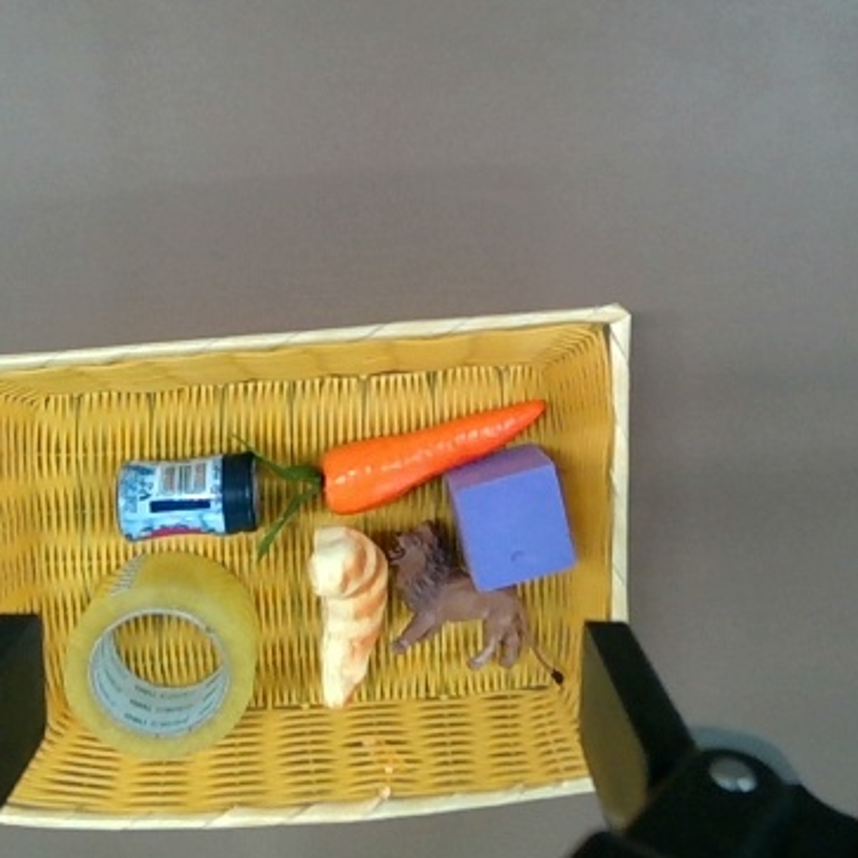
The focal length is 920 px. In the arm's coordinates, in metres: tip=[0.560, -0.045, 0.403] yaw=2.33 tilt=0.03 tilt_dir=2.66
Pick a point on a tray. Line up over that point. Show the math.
Tray: at (284, 348)
Where the gripper would land: (337, 350)
Error right in the image ≈ -0.028 m
Error up in the image ≈ 0.002 m
Image right, in the arm's axes = (cos(yaw), sin(yaw)) = (cos(2.33), sin(2.33)) = (-0.688, 0.725)
Image up, in the arm's axes = (-sin(yaw), cos(yaw)) = (-0.725, -0.688)
Move = error right * image right + error up * image up = -0.028 * (-0.688, 0.725) + 0.002 * (-0.725, -0.688) = (0.018, -0.022) m
Goal = tip + move = (0.560, -0.045) + (0.018, -0.022) = (0.578, -0.067) m
Length of the move = sqrt(0.018^2 + (-0.022)^2) = 0.028 m
Lined up before moving (within 0.02 m)? 0.028 >= 0.02, so no
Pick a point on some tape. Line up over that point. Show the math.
Tape: at (164, 582)
Where the gripper would land: (337, 350)
Error right in the image ≈ -0.104 m
Error up in the image ≈ -0.137 m
Image right, in the arm's axes = (cos(yaw), sin(yaw)) = (cos(2.33), sin(2.33)) = (-0.688, 0.725)
Image up, in the arm's axes = (-sin(yaw), cos(yaw)) = (-0.725, -0.688)
Move = error right * image right + error up * image up = -0.104 * (-0.688, 0.725) + (-0.137) * (-0.725, -0.688) = (0.171, 0.019) m
Goal = tip + move = (0.560, -0.045) + (0.171, 0.019) = (0.731, -0.026) m
Length of the move = sqrt(0.171^2 + 0.019^2) = 0.172 m
Lined up before moving (within 0.02 m)? 0.172 >= 0.02, so no
